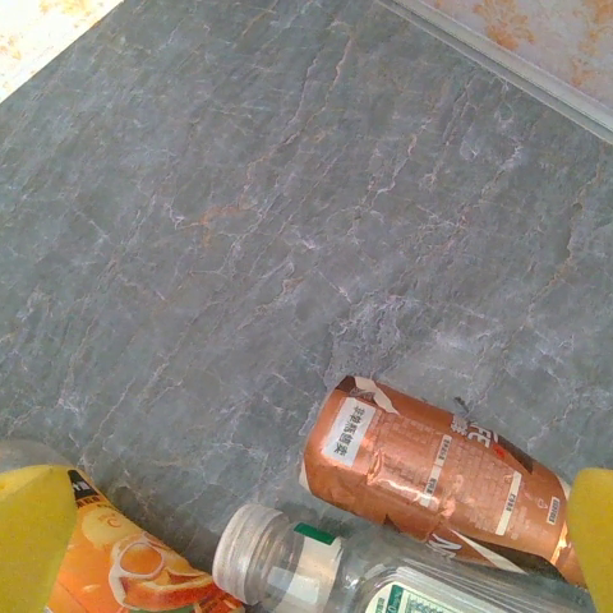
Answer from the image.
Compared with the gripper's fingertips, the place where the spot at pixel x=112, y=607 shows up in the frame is lower.
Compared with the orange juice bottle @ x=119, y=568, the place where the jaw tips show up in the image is higher.
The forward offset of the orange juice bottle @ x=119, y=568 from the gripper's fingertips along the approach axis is 7.9 cm.
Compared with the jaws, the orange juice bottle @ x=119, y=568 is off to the left.
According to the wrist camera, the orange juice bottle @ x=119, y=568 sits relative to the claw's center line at 13.2 cm down.
